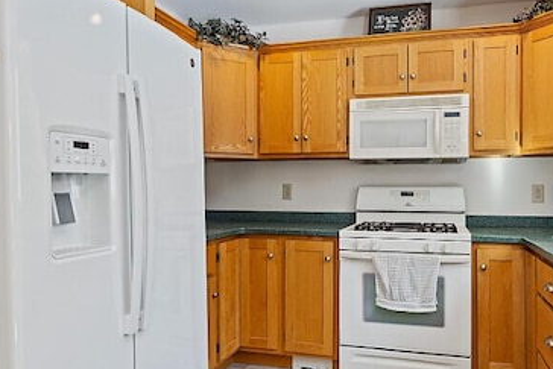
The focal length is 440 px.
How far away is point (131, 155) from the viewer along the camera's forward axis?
1435 mm

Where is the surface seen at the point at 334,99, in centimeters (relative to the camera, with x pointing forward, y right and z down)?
(290, 40, -56)

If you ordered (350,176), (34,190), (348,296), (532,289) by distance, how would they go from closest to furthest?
(34,190), (532,289), (348,296), (350,176)

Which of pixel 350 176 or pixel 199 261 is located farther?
pixel 350 176

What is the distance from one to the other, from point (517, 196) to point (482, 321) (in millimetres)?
941

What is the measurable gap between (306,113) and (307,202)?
69 centimetres

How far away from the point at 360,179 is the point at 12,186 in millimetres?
2354

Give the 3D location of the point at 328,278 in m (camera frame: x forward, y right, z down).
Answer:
(2.64, 0.33, 0.58)

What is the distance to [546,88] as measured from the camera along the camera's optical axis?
2.35 m

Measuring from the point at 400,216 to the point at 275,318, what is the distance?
3.50ft

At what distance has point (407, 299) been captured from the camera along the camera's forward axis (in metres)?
2.37

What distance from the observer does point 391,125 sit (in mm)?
2700

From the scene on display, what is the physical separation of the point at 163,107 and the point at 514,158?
228 cm

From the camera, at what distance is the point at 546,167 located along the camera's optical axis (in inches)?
106

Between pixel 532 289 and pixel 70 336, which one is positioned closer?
pixel 70 336

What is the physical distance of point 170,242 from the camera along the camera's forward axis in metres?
1.64

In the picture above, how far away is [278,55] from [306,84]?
0.29 meters

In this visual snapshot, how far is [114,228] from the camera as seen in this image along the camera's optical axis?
1406mm

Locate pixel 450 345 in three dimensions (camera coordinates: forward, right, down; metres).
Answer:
(2.33, 0.98, 0.90)

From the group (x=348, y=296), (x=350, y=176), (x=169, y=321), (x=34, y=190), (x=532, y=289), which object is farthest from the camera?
(x=350, y=176)

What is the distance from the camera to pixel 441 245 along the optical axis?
2.33 meters

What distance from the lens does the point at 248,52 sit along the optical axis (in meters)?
3.08

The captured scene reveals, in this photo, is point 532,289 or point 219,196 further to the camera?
point 219,196
